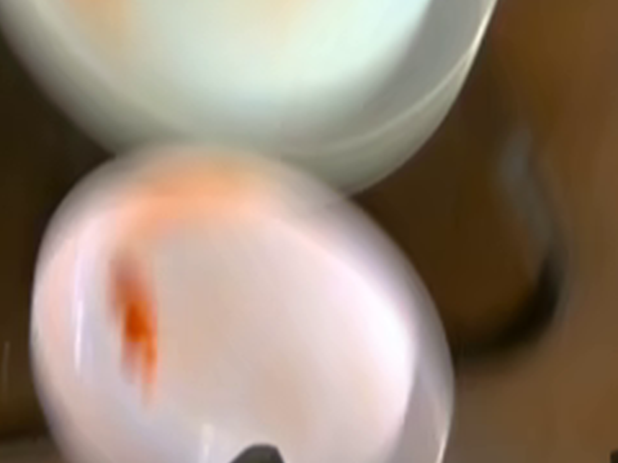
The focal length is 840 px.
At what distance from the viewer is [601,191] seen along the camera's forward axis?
0.950 ft

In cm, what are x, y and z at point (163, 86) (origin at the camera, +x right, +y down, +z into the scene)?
(-5.4, -5.6, 32.8)

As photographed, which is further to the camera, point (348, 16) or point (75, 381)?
point (75, 381)

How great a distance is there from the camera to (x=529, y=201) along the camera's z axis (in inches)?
11.88

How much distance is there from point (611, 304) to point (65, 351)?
254mm

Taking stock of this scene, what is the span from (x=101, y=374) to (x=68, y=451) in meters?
0.073

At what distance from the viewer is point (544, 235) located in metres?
0.307

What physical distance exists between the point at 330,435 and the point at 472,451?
66 millimetres

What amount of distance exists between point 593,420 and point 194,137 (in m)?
0.200

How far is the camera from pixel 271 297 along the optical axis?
0.367 m

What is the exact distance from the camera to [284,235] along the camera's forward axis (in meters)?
0.349

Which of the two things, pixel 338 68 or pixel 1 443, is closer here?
pixel 338 68

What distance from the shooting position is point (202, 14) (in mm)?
309

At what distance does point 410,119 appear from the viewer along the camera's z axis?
29.1 cm

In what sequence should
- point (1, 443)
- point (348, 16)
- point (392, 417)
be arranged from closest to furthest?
point (348, 16) < point (392, 417) < point (1, 443)

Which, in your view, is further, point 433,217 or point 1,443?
point 1,443

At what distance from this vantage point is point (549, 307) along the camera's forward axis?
0.321 metres

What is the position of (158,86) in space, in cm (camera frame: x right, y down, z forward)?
(-5.6, -5.6, 32.9)

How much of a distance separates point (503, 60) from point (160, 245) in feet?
0.565

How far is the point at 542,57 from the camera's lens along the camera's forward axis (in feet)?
0.897

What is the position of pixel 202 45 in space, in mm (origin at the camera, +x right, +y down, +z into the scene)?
(-38, -69, 316)

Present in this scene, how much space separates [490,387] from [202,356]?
133 mm

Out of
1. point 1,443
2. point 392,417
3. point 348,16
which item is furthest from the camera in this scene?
point 1,443
